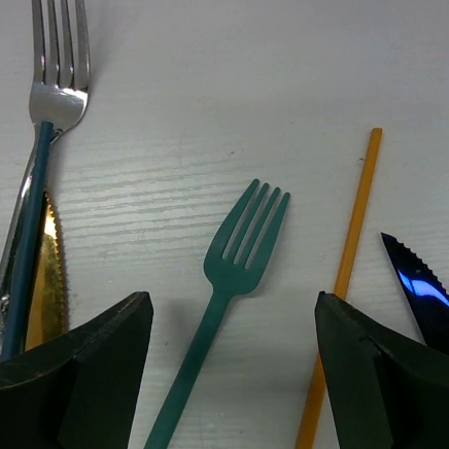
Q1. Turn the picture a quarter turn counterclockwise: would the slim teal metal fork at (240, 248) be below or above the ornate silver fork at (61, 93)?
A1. above

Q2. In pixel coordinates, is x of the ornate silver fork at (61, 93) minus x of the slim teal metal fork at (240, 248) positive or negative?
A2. negative

